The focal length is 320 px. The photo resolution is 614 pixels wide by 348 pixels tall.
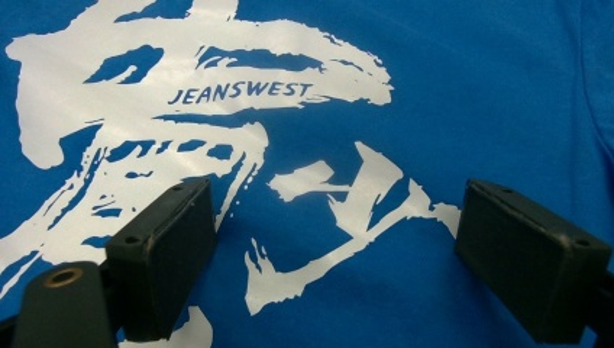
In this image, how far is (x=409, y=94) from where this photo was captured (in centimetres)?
11.4

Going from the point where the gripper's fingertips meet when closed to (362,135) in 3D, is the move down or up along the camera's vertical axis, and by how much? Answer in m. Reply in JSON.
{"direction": "up", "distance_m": 0.019}

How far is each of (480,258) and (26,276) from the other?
12.3 centimetres

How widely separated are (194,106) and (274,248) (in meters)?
0.056

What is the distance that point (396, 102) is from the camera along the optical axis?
0.112 m

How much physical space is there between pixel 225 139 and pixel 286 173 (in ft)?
0.074

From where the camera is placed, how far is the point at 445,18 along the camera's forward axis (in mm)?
146

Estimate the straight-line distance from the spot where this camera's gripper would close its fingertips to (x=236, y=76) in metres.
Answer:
0.054

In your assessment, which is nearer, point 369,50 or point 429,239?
point 429,239

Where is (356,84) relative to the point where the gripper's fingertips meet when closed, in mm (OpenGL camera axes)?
(9, 39, -1)

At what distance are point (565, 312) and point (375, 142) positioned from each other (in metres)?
0.062

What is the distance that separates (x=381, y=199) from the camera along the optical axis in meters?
0.094

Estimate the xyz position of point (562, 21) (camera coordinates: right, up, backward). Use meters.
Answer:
(0.119, 0.071, -0.146)

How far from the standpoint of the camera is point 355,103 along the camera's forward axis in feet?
0.357

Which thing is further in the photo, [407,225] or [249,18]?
[249,18]

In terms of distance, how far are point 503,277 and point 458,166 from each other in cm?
3.8

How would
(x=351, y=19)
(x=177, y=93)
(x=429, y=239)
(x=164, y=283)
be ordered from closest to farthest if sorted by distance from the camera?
(x=164, y=283) < (x=429, y=239) < (x=177, y=93) < (x=351, y=19)

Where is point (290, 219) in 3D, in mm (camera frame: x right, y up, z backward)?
(-5, -13, -91)

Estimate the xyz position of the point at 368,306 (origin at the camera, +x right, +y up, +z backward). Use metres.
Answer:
(0.017, -0.036, -0.084)

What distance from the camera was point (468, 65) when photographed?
12.3 centimetres

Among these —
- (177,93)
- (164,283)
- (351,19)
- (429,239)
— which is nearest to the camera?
(164,283)

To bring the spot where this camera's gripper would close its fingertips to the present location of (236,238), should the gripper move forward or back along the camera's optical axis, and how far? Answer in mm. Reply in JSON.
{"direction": "back", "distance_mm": 23}

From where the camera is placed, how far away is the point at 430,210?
3.68 inches

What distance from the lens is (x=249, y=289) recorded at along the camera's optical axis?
0.281ft

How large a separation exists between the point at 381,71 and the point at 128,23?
112 millimetres

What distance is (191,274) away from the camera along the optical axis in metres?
0.074
